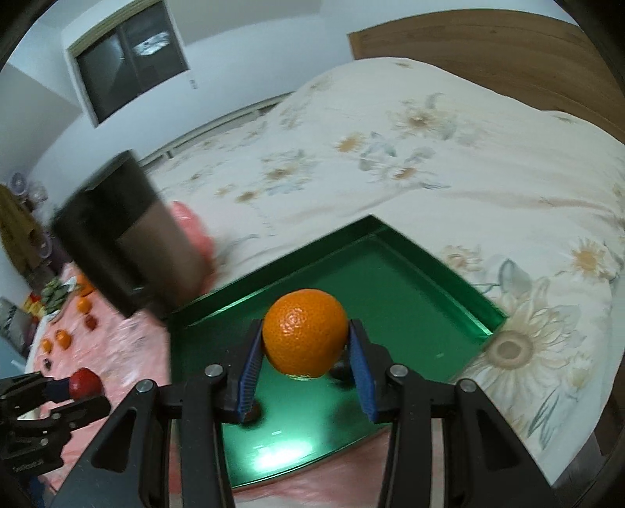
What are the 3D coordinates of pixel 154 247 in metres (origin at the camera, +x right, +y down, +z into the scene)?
(-0.188, -0.018, 0.256)

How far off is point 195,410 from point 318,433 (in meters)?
0.145

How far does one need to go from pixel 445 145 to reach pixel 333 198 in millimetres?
285

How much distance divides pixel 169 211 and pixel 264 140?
652 millimetres

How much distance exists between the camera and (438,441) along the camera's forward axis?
0.397 feet

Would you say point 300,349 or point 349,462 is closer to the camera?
point 300,349

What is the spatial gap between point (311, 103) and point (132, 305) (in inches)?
32.83

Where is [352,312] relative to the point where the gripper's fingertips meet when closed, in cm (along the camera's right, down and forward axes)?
(4.7, 1.6, 11.1)

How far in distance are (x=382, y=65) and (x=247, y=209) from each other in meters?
0.718

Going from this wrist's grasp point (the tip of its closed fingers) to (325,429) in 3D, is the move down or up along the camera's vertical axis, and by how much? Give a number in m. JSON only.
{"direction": "down", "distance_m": 0.098}

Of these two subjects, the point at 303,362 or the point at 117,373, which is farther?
the point at 117,373

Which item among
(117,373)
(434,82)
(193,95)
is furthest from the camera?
(193,95)

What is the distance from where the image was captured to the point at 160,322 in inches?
11.66

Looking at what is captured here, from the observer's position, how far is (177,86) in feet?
4.201

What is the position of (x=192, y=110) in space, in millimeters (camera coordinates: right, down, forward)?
(-890, -1194, 1459)

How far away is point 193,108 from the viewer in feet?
4.772

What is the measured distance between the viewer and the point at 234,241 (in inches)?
15.12

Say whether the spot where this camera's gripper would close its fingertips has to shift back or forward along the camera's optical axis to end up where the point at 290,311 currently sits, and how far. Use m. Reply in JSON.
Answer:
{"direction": "back", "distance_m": 0.025}

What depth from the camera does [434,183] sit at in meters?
0.350

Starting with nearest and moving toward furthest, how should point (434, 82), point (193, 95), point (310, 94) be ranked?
1. point (434, 82)
2. point (310, 94)
3. point (193, 95)

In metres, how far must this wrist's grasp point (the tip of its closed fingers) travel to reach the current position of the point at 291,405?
0.102

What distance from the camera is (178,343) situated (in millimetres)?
250

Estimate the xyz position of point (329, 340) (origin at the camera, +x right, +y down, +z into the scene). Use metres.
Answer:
(0.010, 0.033, 0.098)

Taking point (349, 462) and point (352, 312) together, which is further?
point (352, 312)

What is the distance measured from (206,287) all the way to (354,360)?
0.289 metres

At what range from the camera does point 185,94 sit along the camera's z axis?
135.3 cm

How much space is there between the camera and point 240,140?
0.959 metres
